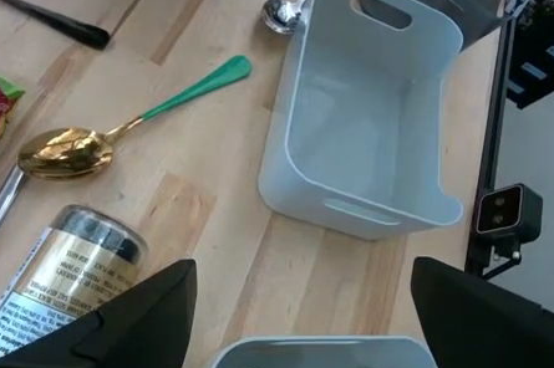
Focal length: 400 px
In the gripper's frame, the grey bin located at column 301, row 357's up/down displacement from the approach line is 0.124 m down.
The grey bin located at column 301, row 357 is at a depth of 0.256 m.
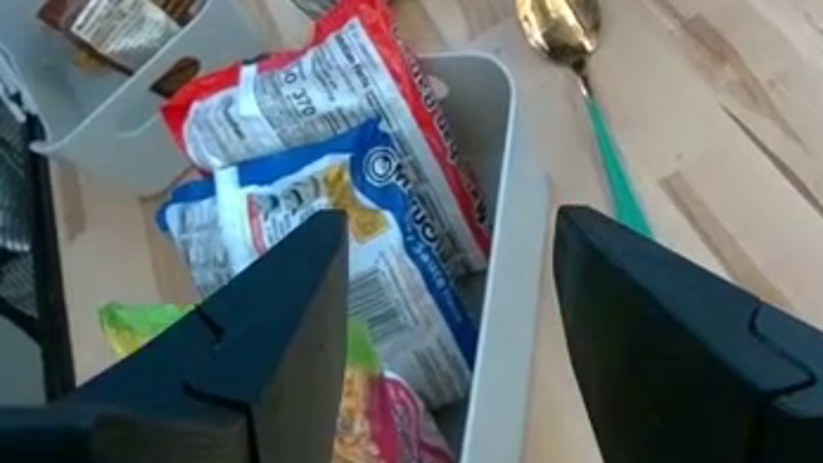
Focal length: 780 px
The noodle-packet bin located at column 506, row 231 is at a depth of 0.288 m.
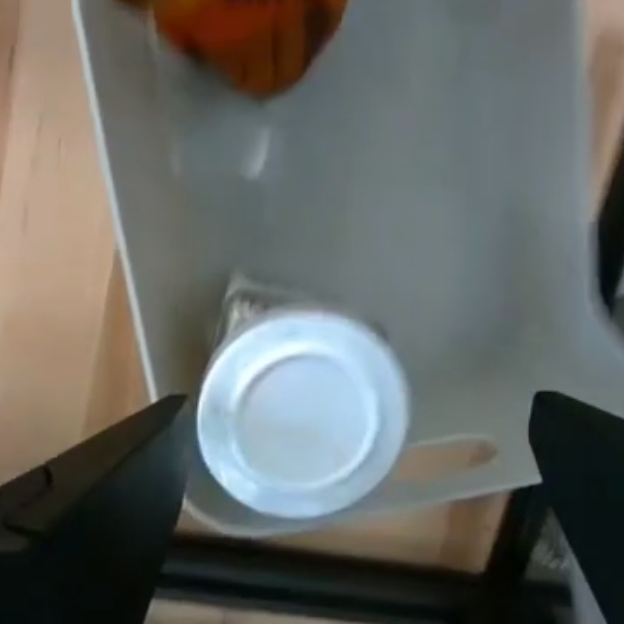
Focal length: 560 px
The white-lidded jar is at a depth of 0.103 m.
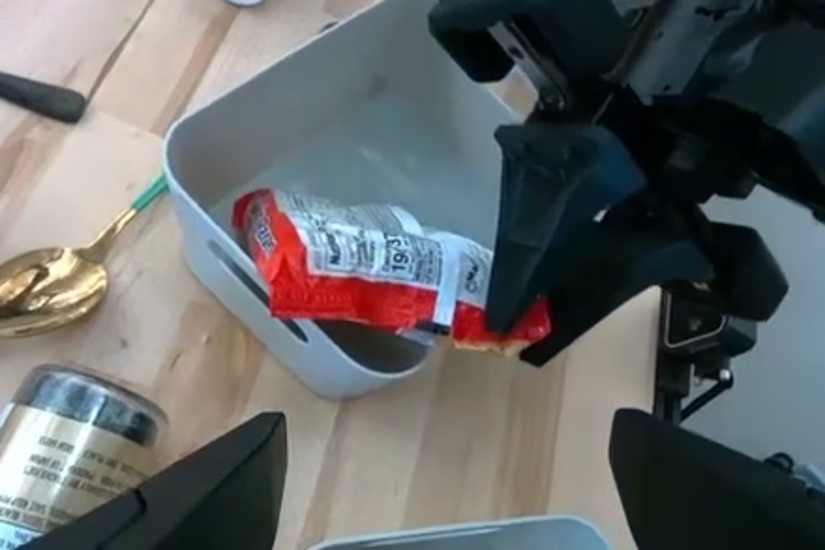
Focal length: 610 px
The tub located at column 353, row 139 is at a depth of 0.359 m.
